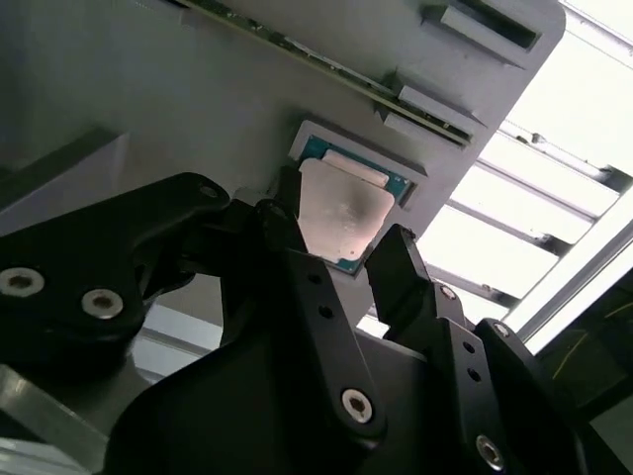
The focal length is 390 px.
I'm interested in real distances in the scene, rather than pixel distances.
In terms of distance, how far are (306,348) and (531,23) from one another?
0.122m

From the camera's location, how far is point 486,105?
15.6cm

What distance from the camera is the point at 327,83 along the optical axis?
0.155 m

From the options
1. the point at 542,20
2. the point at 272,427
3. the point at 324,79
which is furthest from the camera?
the point at 324,79

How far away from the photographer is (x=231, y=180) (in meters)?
0.179

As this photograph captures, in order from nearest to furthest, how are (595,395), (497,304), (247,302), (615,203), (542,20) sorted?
(247,302) < (542,20) < (615,203) < (497,304) < (595,395)

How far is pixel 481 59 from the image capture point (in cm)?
14.7

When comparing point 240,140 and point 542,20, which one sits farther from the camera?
point 240,140

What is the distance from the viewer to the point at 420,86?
15.3 centimetres

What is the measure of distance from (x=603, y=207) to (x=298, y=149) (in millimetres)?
149

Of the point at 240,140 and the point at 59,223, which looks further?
the point at 240,140

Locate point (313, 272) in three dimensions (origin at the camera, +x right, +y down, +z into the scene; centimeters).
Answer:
(0.0, 0.8, 8.8)

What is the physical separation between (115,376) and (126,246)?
0.025 meters

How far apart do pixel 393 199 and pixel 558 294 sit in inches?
4.74

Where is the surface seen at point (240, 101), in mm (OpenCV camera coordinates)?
(-31, -55, 161)

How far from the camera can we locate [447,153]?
0.545 ft

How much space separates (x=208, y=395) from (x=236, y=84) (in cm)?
13.0

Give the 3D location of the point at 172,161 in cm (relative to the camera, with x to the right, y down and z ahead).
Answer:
(-6.4, -3.3, 17.6)

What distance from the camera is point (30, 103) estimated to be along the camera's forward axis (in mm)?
166

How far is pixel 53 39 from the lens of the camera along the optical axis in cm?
15.2

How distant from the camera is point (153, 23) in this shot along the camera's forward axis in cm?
14.7

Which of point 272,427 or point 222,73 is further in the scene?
point 222,73

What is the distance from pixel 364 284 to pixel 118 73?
0.485 ft
